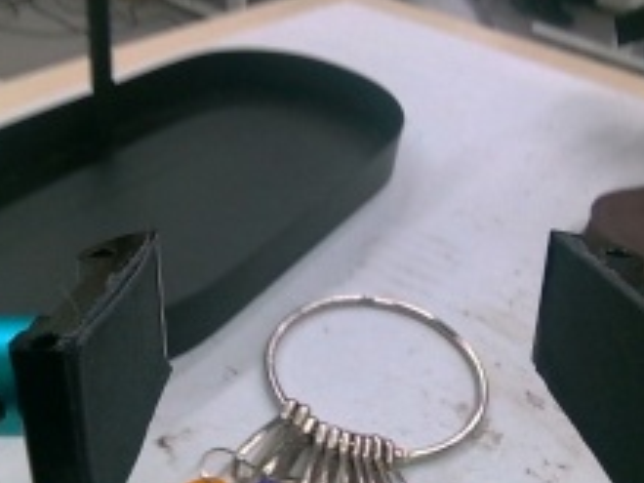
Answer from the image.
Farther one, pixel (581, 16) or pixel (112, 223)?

Pixel (581, 16)

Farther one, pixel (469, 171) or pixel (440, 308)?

Pixel (469, 171)

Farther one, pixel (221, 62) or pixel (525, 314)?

Pixel (221, 62)

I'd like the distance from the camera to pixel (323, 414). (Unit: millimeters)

237 mm

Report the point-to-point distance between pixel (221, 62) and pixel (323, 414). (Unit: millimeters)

272 mm

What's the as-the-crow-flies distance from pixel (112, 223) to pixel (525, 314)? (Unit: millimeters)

203 mm

